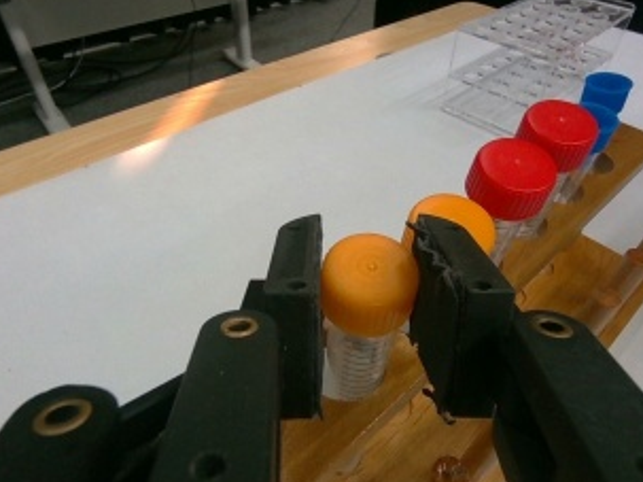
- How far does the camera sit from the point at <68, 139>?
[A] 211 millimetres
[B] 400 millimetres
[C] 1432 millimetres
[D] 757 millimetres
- [B]
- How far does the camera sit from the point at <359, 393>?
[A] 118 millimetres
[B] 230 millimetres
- [A]
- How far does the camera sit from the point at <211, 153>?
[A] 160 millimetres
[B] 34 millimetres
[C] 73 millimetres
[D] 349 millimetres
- [D]
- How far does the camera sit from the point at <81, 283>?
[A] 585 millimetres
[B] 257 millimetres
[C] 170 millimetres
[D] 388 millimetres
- [B]
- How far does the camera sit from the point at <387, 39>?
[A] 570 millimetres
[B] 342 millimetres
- [A]
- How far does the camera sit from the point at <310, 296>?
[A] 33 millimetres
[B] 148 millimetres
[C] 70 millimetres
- [C]
